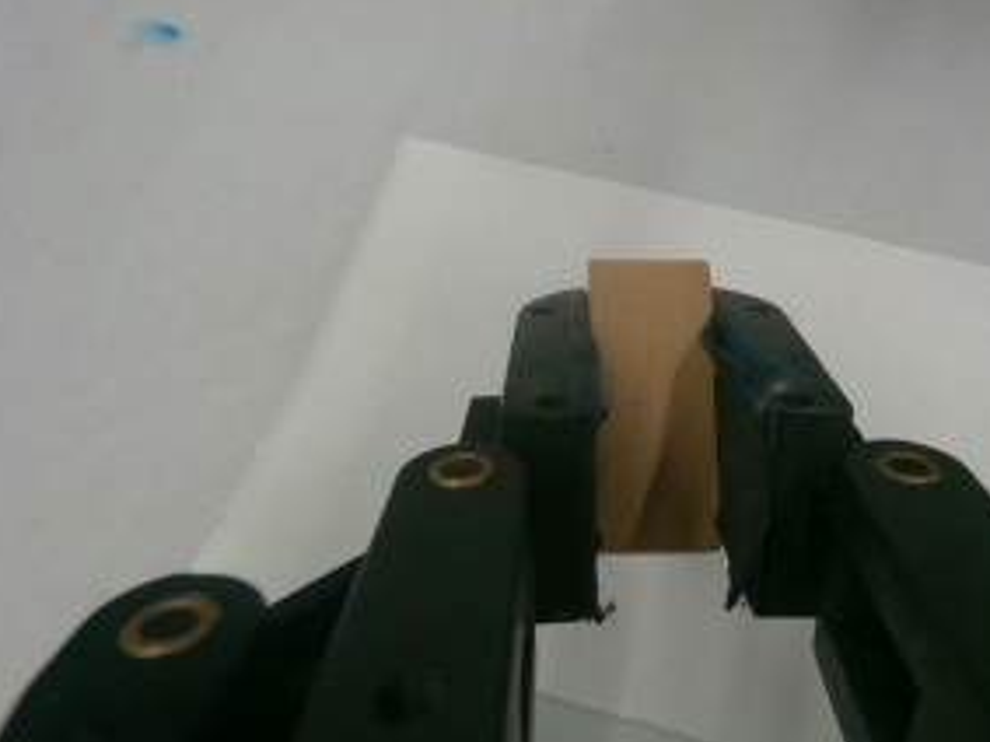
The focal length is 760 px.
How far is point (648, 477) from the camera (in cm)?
10.1
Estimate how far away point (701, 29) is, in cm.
16.8
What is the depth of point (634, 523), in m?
0.10
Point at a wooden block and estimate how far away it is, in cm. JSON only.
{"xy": [655, 407], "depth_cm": 10.1}
